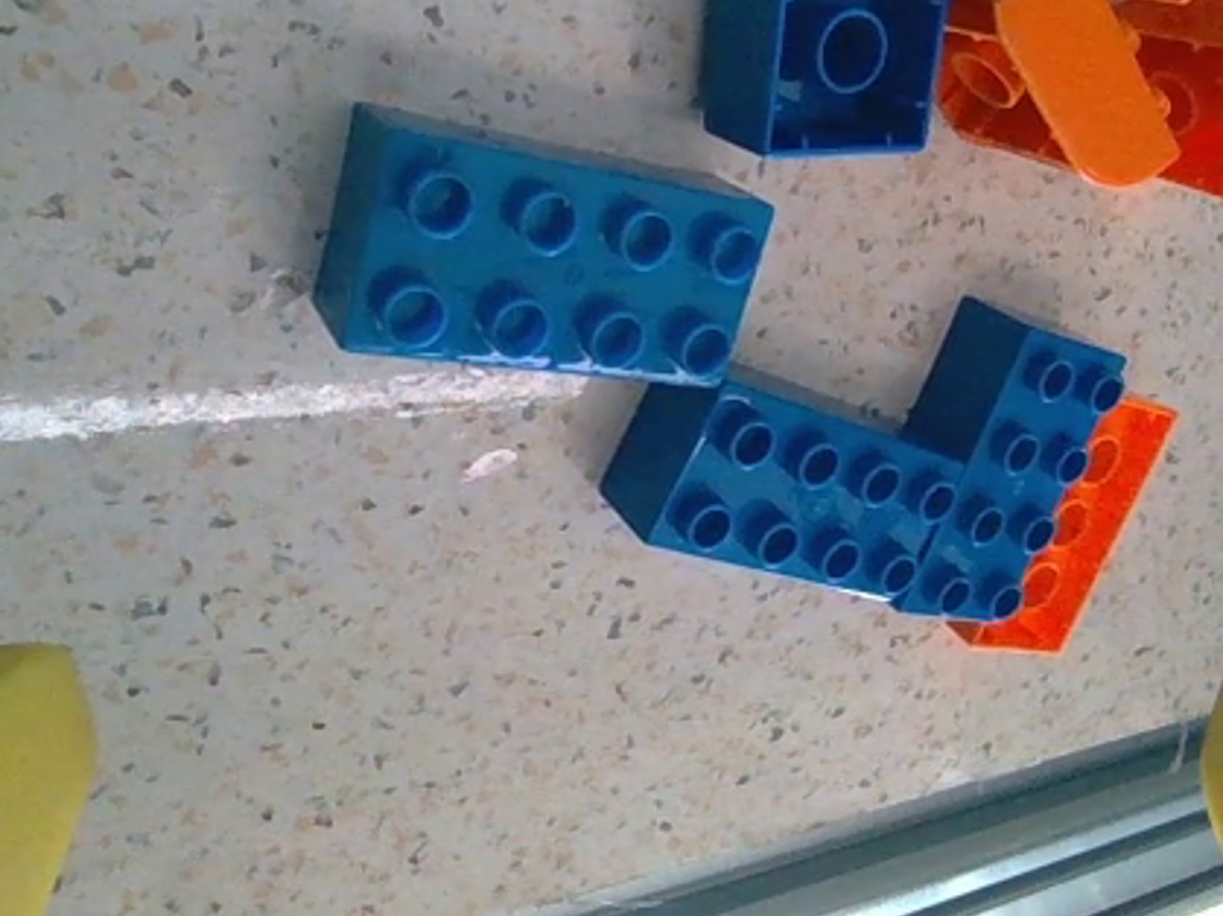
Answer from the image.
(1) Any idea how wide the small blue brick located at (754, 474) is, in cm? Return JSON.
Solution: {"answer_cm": 3.2}
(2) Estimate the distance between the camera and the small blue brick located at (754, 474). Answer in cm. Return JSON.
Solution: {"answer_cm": 19.8}
